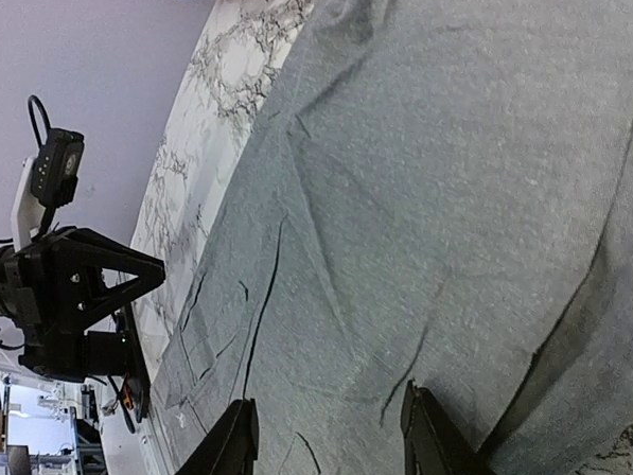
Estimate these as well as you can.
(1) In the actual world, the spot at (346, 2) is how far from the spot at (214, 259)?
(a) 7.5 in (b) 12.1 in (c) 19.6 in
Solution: (a) 7.5 in
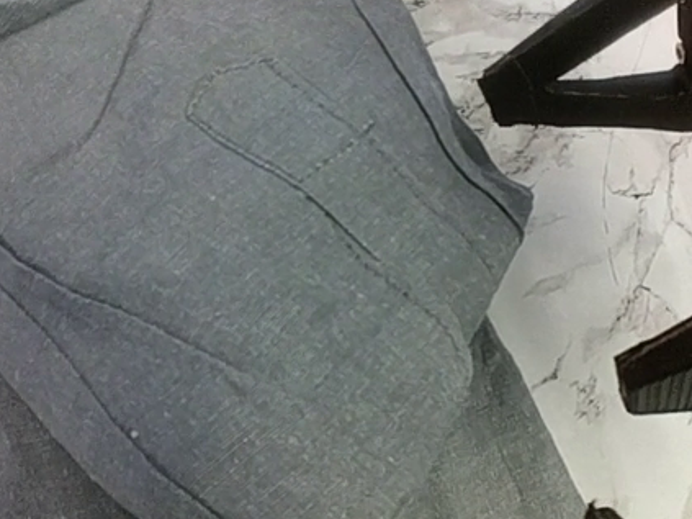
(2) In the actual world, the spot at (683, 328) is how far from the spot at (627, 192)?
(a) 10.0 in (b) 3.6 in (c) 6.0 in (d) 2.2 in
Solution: (c) 6.0 in
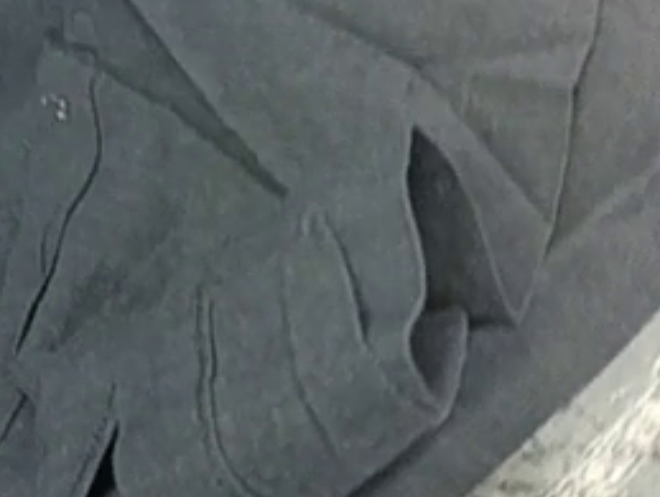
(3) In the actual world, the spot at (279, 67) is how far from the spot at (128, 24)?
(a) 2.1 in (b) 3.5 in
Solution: (a) 2.1 in
